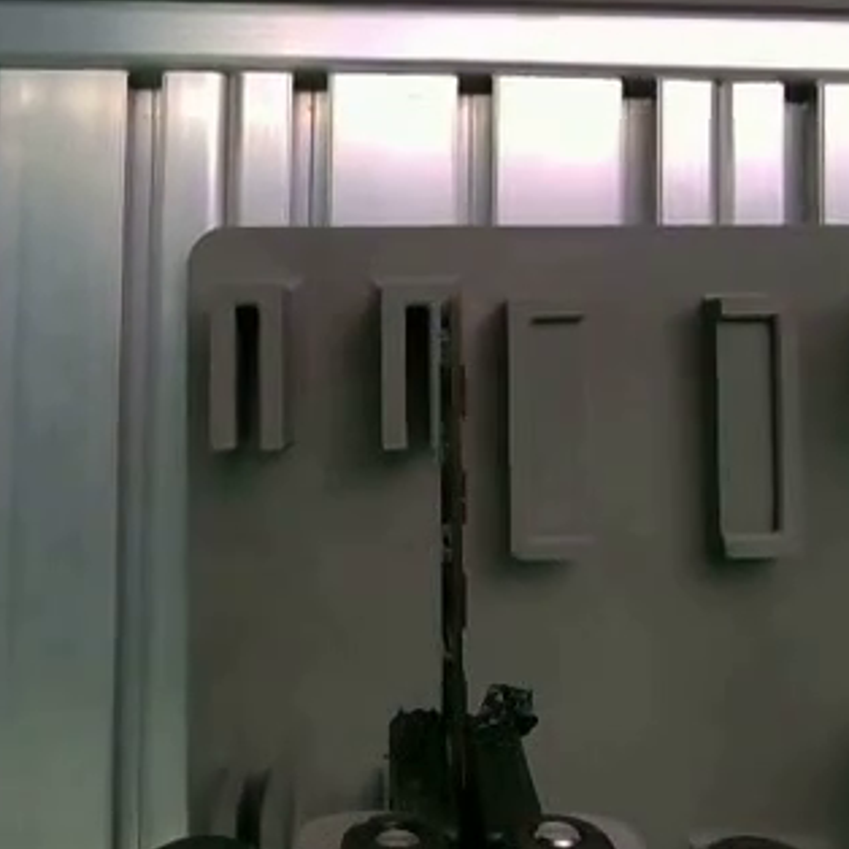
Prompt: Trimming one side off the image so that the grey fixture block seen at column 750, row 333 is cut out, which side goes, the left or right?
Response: Right.

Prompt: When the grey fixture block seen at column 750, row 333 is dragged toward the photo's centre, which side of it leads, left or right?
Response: Left.

